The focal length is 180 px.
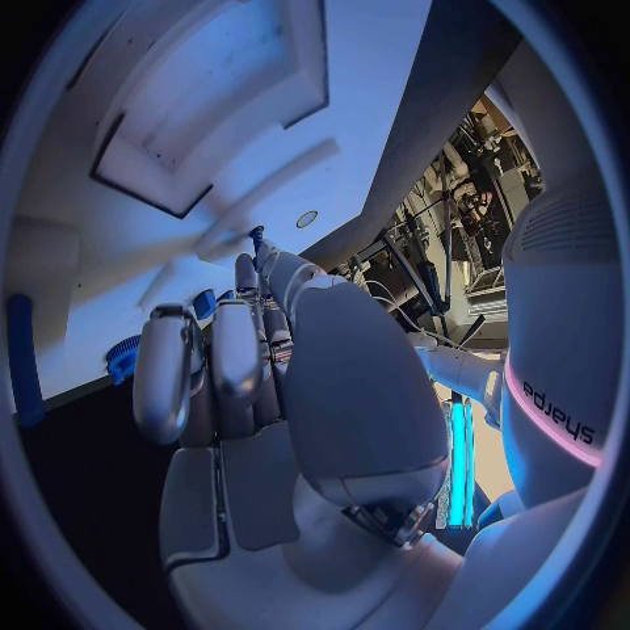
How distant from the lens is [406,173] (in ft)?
0.618

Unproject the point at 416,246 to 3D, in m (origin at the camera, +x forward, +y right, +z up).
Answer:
(0.631, 0.441, 0.225)

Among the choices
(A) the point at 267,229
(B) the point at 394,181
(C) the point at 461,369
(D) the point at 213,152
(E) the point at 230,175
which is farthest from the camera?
(C) the point at 461,369

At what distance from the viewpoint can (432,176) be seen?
167.6cm

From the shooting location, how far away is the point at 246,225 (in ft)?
0.361

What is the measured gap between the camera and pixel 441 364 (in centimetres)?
39.5

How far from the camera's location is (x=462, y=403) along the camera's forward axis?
478 mm

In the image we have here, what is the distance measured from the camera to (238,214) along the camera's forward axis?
97mm

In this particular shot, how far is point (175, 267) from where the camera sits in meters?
0.102

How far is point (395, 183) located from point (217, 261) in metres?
0.235

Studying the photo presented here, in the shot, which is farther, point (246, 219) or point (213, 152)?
point (246, 219)

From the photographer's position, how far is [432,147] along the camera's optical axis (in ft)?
0.474

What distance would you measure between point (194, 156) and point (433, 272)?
74.3 cm

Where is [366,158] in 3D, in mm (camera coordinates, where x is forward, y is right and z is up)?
(119, 47, 103)

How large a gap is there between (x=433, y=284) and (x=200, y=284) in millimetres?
738

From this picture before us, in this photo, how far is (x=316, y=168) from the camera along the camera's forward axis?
100 mm

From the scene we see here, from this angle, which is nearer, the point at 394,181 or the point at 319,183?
the point at 319,183

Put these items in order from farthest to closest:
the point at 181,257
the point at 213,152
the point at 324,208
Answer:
1. the point at 324,208
2. the point at 181,257
3. the point at 213,152

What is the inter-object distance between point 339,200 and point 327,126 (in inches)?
3.67

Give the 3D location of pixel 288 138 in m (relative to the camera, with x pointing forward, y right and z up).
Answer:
(0.072, -0.011, 0.071)

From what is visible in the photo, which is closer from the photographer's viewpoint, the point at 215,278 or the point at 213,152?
the point at 213,152

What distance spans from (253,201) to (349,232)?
10.02 inches

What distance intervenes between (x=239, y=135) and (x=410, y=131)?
0.500ft
